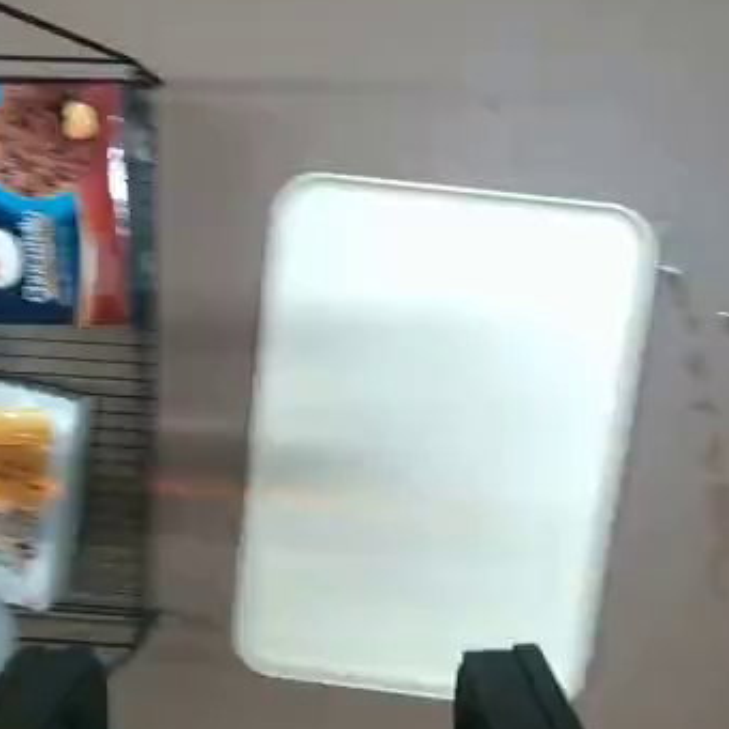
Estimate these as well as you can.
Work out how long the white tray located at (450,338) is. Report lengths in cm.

38.2

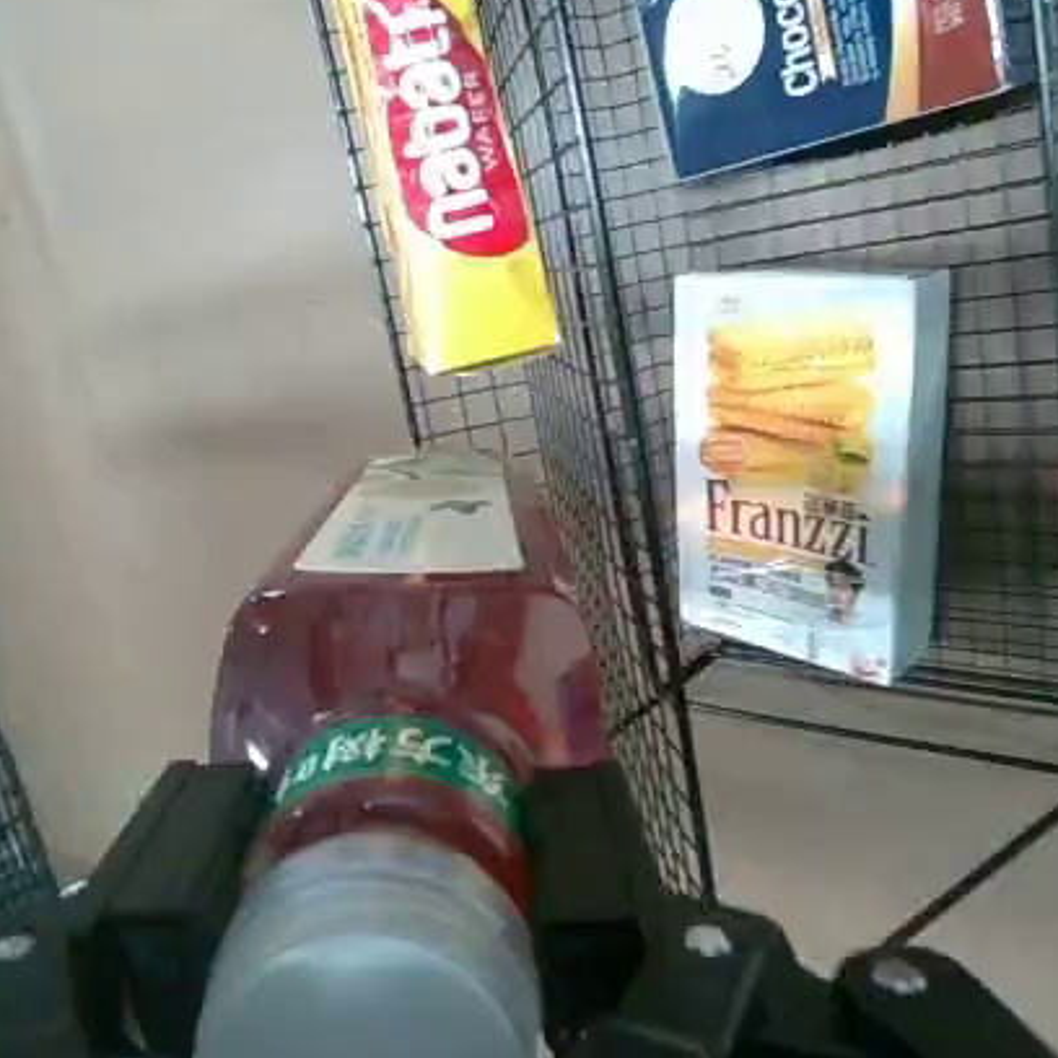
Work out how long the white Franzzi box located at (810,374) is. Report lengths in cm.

15.4

